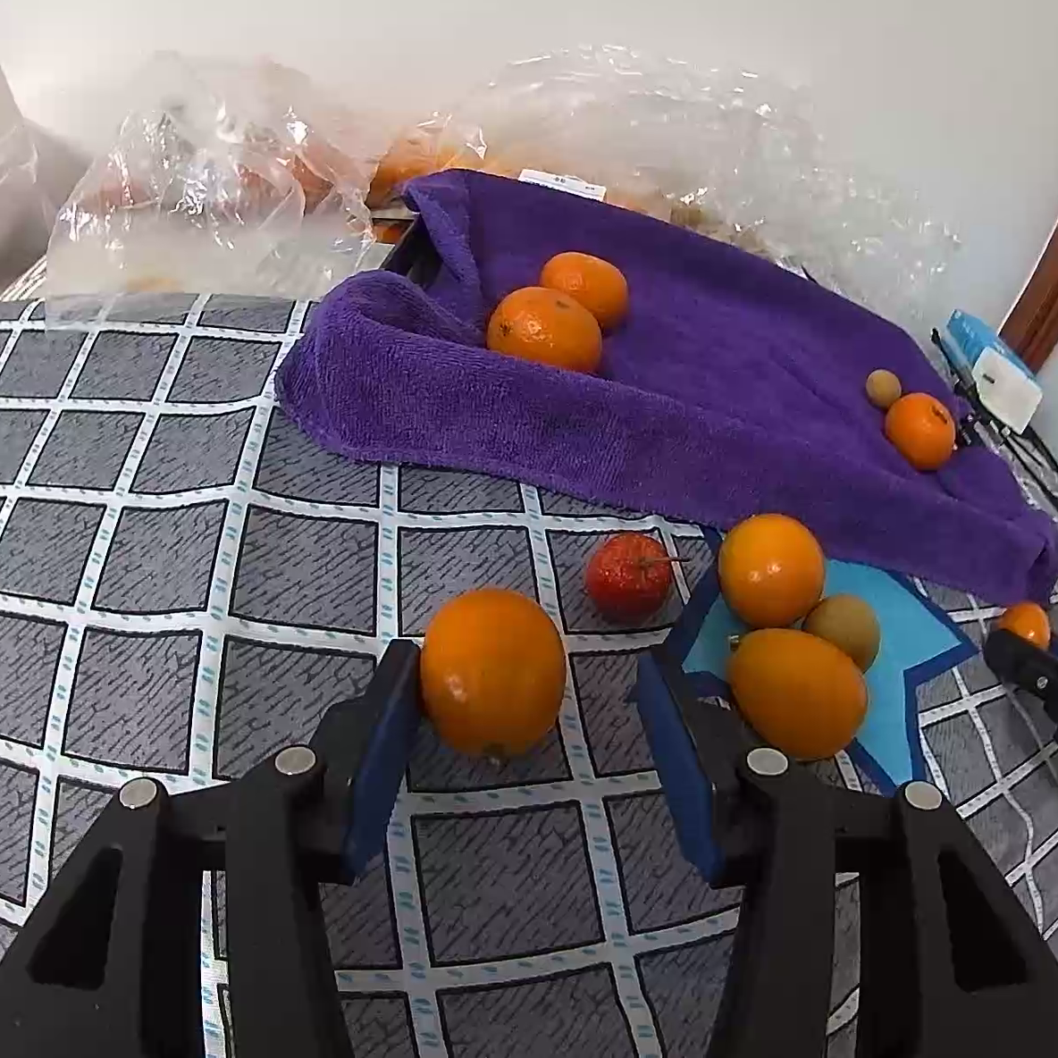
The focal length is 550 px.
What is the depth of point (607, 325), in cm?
22.6
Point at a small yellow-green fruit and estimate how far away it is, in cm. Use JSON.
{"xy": [844, 620], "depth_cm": 13.6}
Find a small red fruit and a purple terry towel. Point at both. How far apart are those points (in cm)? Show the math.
Small red fruit: at (631, 572), depth ≈ 13.6 cm
Purple terry towel: at (671, 434), depth ≈ 15.3 cm
Difference across the image ≈ 4.0 cm
Depth difference = 15.3 − 13.6 = 1.7 cm
Straight-line distance = √(difference across the image² + depth difference²) = √(4.0² + 1.7²) = 4.3 cm
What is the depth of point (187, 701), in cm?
9.9
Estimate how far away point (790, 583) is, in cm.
14.0
